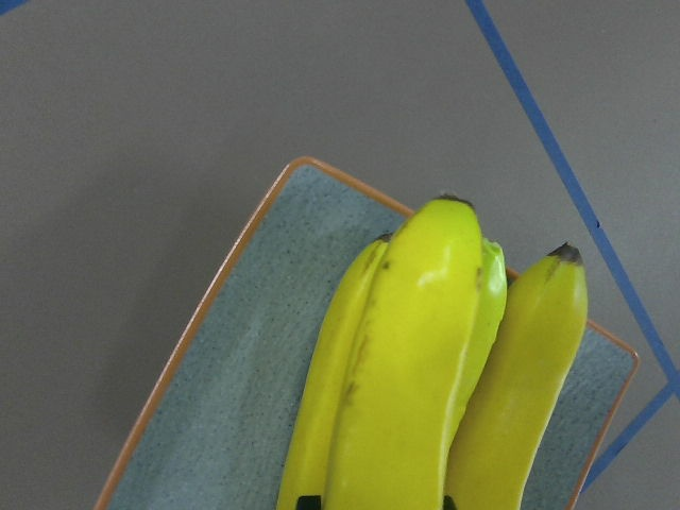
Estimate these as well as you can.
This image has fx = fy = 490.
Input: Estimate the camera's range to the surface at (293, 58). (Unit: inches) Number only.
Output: 10.0
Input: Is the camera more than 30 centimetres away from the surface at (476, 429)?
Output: nope
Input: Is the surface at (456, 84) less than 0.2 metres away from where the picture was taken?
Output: nope
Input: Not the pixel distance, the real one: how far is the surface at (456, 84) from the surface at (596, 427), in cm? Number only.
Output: 20.0
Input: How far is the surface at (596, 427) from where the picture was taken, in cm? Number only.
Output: 25.3
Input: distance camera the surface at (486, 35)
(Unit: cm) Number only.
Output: 28.8
